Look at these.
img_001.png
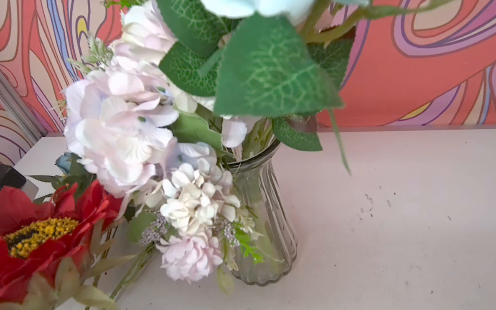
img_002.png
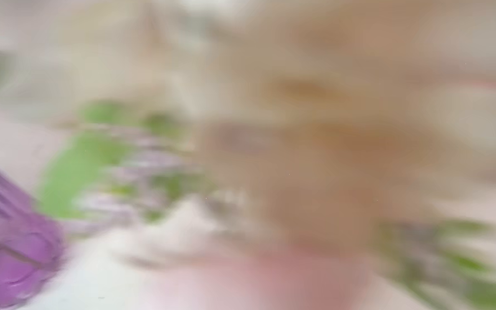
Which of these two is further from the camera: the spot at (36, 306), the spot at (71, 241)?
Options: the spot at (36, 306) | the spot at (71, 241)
the spot at (71, 241)
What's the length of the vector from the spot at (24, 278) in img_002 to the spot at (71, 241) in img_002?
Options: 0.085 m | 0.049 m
0.049 m
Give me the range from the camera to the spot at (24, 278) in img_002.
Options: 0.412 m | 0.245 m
0.245 m
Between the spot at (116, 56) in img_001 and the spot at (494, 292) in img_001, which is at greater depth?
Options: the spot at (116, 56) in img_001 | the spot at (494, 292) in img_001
the spot at (494, 292) in img_001
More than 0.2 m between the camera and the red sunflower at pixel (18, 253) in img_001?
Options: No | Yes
No
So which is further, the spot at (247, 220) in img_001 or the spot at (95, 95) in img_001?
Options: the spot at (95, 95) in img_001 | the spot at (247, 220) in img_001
the spot at (247, 220) in img_001
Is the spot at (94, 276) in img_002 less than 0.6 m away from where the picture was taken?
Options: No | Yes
Yes
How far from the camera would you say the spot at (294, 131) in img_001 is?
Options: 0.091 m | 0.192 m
0.192 m
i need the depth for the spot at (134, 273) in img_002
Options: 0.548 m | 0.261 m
0.261 m
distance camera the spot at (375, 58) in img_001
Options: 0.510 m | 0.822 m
0.510 m
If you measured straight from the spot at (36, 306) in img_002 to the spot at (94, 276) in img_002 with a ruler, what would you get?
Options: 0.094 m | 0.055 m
0.055 m
